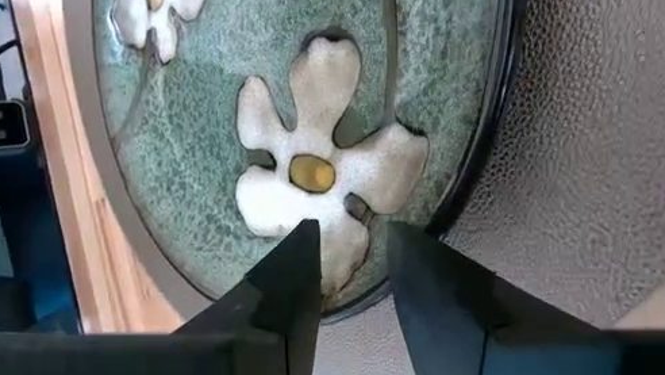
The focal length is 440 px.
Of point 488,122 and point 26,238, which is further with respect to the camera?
point 26,238

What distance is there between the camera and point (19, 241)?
39.8 centimetres

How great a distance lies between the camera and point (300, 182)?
0.471 ft

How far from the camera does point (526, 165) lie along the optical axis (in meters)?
0.116

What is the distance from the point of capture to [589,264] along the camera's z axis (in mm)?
112

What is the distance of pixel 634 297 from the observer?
0.106m

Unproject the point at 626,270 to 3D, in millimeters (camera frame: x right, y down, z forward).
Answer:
(70, 19, 107)

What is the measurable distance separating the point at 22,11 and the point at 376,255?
427 millimetres

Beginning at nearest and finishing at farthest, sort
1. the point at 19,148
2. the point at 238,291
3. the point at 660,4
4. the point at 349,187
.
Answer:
1. the point at 238,291
2. the point at 660,4
3. the point at 349,187
4. the point at 19,148

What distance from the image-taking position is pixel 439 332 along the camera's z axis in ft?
0.251

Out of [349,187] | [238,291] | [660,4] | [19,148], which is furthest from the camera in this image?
[19,148]

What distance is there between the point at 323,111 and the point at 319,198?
0.027 m

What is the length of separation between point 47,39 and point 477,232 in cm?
37.8

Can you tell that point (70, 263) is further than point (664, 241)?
Yes

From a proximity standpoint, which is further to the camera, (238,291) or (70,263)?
(70,263)

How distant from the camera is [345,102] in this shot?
127 mm

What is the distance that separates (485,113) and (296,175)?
6.2 centimetres

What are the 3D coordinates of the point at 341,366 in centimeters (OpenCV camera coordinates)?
(0.3, 6.2, 15.6)

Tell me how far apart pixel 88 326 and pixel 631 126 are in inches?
17.14

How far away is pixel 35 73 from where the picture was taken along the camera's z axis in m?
0.382

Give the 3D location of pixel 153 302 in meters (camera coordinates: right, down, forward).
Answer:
(-0.120, 0.076, 0.291)

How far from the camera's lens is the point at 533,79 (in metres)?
0.110

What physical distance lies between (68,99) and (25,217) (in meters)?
0.140
